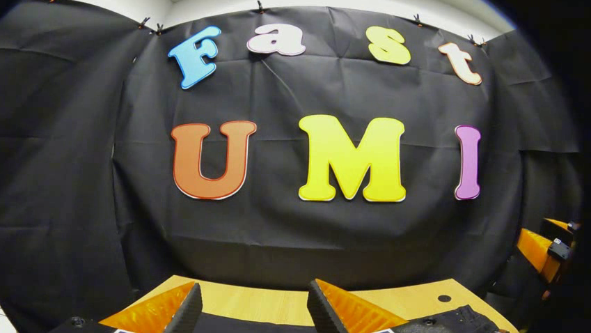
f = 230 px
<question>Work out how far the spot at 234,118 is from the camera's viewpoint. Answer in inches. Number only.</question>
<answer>25.4</answer>
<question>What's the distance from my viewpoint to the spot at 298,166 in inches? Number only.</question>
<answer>24.5</answer>
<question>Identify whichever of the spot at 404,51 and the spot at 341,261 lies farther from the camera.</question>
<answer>spot at 404,51</answer>
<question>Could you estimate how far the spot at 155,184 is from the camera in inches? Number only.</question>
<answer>23.3</answer>
